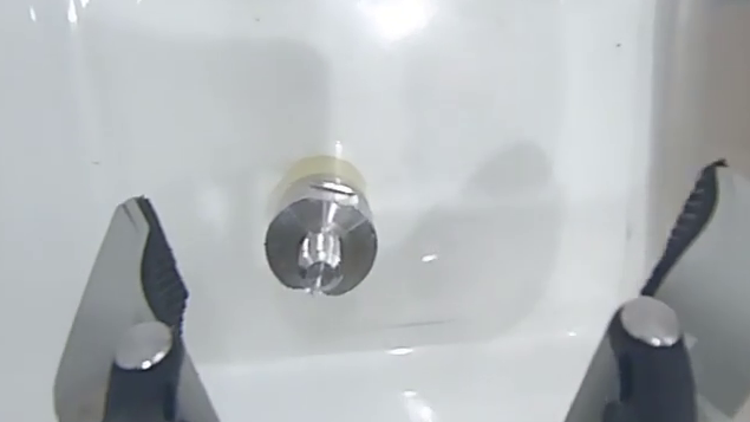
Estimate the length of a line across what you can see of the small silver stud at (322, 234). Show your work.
Physical span ≈ 2.5 cm
Edge pixels: (266, 229), (376, 239)
Span in the image = sqrt((376 - 266)^2 + (239 - 229)^2) = 110 px
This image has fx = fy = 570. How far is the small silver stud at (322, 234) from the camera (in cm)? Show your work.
Depth = focal length * physical span / span in the image = 570 * 2.5 / 110 = 13.0 cm
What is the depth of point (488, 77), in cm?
17.0
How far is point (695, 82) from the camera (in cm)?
16.0
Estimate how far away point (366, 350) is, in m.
0.185
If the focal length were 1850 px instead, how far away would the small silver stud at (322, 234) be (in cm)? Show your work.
Depth = focal length * physical span / span in the image = 1850 * 2.5 / 110 = 42.0 cm
